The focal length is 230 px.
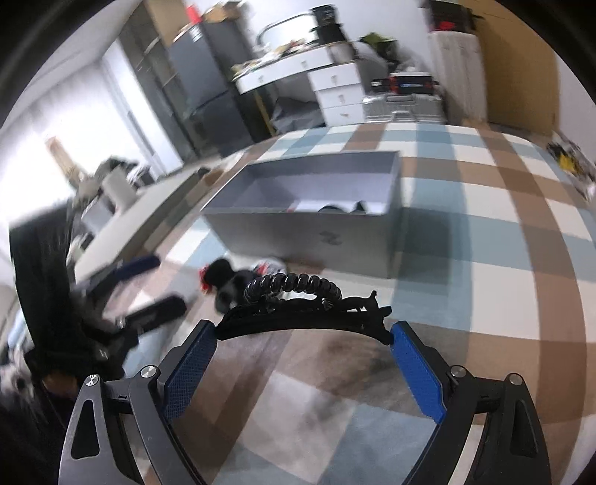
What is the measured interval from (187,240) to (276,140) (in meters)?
0.348

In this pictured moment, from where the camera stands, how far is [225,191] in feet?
0.792

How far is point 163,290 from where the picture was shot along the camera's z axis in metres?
0.258

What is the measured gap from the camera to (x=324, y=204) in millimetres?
262

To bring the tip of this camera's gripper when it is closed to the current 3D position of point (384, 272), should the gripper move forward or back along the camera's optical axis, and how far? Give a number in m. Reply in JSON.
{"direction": "forward", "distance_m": 0.041}

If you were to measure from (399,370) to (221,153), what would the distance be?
2403 millimetres

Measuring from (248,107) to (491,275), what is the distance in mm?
2102

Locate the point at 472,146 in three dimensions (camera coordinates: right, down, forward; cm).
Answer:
(27.5, -18.5, 26.9)

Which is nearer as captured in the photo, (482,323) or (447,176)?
(482,323)

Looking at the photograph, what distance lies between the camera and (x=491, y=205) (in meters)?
0.184

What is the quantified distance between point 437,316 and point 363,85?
63.60 inches

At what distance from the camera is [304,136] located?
0.469 m

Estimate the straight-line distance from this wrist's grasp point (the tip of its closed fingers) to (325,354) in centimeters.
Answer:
3.9

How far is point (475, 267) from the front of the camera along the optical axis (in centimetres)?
15.1

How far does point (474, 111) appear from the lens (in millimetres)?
884

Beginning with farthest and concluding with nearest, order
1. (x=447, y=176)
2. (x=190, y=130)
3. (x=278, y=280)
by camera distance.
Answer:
(x=190, y=130)
(x=447, y=176)
(x=278, y=280)

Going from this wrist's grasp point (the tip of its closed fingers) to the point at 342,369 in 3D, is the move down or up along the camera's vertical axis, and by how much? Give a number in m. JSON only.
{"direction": "down", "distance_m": 0.037}

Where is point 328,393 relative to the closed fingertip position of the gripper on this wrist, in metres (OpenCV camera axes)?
(0.014, 0.050, 0.002)

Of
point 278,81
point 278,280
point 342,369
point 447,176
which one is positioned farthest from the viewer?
point 278,81

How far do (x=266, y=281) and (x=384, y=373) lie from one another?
0.095m

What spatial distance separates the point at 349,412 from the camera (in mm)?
118

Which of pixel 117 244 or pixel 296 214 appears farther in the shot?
pixel 117 244

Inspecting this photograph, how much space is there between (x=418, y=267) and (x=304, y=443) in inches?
6.12

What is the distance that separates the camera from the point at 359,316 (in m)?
0.114

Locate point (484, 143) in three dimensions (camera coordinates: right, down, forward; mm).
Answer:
(308, -198, 266)

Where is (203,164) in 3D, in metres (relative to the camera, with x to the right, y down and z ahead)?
(-1.112, -1.037, 2.201)

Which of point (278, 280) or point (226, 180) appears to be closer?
point (278, 280)
